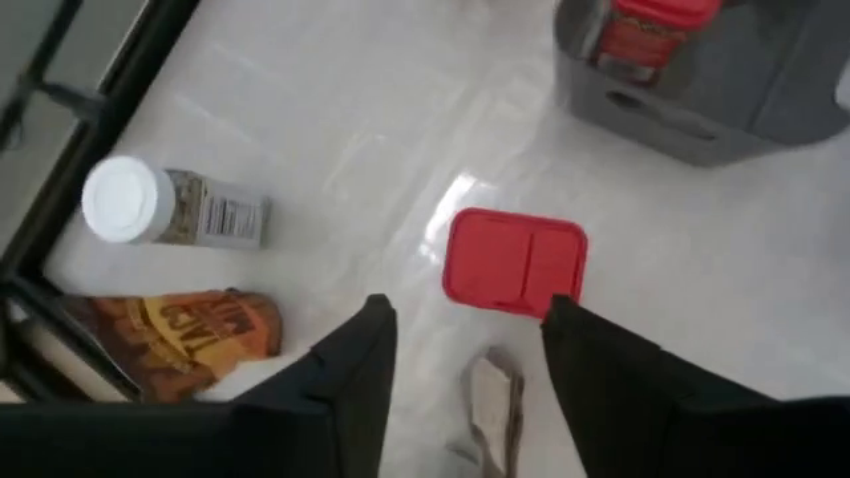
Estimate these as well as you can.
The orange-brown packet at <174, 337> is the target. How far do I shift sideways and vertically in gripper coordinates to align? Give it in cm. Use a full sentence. The alignment correction needed for the orange-brown packet at <174, 337> in the gripper's own frame is 15.4 cm left and 7.6 cm down.
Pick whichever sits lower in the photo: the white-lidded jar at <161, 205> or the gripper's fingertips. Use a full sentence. In the photo, the gripper's fingertips appear lower than the white-lidded jar at <161, 205>.
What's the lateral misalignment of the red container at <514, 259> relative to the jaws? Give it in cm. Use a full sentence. The side offset from the fingertips to the red container at <514, 259> works out to 2.9 cm right.
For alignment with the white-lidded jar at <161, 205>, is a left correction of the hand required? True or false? true
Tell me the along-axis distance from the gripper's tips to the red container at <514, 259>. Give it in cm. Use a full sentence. Moving straight along its axis, the tool tip reaches the level of the red container at <514, 259> after 9.0 cm.
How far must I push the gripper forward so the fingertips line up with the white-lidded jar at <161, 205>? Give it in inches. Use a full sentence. In the pointing direction, the distance still to close between the jaws and the white-lidded jar at <161, 205> is 4.7 in.
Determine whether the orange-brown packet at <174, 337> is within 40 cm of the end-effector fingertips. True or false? true
